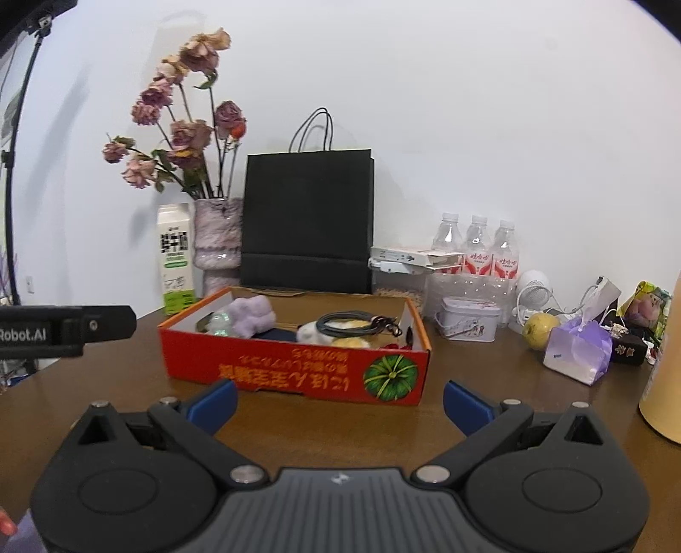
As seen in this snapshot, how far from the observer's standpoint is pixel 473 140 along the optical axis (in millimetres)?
557

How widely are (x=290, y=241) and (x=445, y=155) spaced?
36.7 cm

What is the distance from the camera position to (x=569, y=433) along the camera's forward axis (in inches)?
2.59

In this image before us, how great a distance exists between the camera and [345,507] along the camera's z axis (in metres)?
0.046

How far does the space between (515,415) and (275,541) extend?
0.233 feet

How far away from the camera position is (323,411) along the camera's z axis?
333mm

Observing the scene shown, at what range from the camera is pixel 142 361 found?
40.6 cm

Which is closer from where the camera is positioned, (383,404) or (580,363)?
(383,404)

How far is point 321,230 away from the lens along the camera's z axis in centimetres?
56.2

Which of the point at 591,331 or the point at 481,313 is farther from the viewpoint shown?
the point at 481,313

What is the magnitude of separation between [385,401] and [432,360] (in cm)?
15.3

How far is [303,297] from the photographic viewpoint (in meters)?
0.555

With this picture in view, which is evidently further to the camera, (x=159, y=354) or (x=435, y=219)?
(x=435, y=219)

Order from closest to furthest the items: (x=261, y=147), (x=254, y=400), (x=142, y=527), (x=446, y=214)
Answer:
(x=142, y=527) < (x=254, y=400) < (x=446, y=214) < (x=261, y=147)

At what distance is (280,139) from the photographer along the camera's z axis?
0.634m

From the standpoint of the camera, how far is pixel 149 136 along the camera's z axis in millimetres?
684

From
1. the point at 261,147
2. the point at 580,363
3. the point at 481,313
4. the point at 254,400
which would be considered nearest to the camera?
the point at 254,400

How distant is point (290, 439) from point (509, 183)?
629 millimetres

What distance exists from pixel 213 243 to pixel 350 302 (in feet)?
0.996

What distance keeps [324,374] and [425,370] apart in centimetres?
11.0

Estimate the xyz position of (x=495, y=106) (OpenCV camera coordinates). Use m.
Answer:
(0.332, -0.432, 0.521)

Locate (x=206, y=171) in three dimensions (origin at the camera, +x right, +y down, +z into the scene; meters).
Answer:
(-0.270, -0.270, 0.548)

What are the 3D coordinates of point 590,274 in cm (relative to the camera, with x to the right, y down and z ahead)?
(58.6, -7.8, 57.1)
